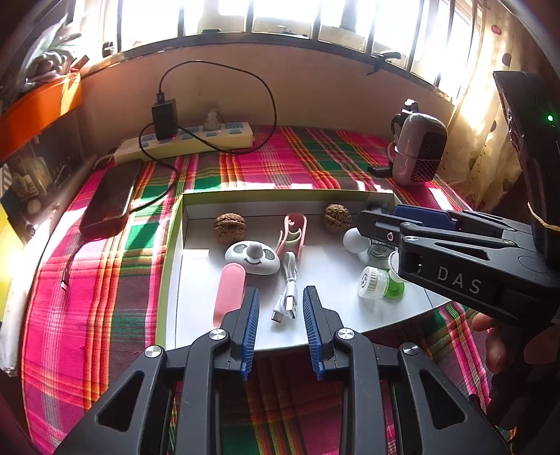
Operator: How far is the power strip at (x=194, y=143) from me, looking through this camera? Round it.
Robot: Its depth is about 32 centimetres.
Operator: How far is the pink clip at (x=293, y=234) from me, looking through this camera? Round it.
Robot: Its depth is about 20 centimetres.
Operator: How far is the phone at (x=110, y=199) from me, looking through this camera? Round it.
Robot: Its depth is about 21 centimetres.
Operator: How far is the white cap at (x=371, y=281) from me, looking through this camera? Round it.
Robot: Its depth is about 16 centimetres.
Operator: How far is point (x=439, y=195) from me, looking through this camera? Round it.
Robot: Its depth is about 34 centimetres.
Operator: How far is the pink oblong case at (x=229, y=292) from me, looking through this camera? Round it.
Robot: Its depth is about 14 centimetres.
